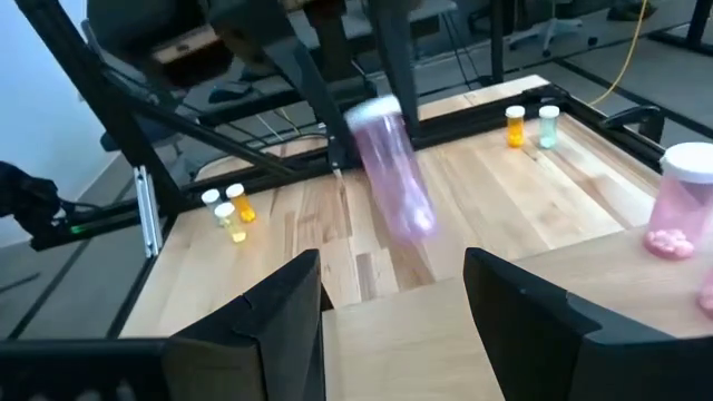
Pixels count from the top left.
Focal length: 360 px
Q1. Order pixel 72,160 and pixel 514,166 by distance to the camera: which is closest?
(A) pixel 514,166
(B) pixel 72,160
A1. (A) pixel 514,166

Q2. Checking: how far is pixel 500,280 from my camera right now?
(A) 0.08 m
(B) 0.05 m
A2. (A) 0.08 m

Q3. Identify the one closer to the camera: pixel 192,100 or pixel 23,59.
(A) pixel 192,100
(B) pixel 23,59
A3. (A) pixel 192,100

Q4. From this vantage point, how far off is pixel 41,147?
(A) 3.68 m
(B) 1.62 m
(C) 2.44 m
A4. (C) 2.44 m

